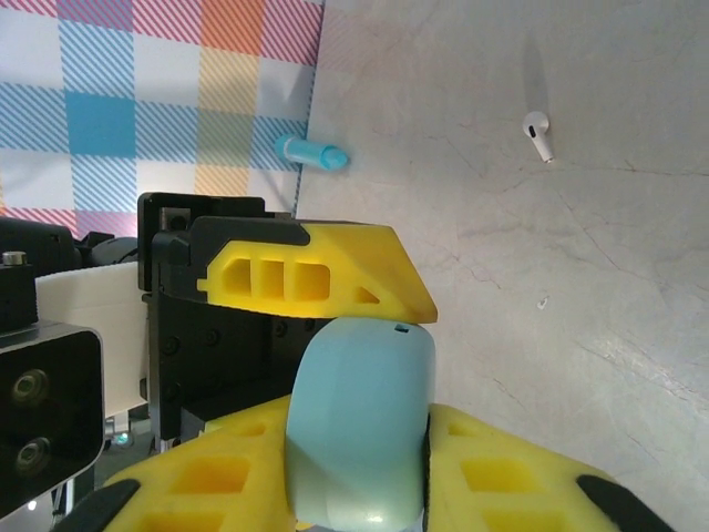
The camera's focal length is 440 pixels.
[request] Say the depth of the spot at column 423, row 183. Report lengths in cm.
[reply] That's 39.2 centimeters.
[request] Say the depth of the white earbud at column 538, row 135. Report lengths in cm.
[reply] That's 26.0 centimeters.
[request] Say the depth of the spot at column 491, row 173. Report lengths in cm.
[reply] That's 31.3 centimeters.
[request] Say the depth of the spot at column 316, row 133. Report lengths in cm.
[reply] That's 65.0 centimeters.
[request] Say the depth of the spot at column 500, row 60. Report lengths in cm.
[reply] That's 30.3 centimeters.
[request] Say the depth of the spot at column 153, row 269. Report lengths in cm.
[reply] That's 13.8 centimeters.
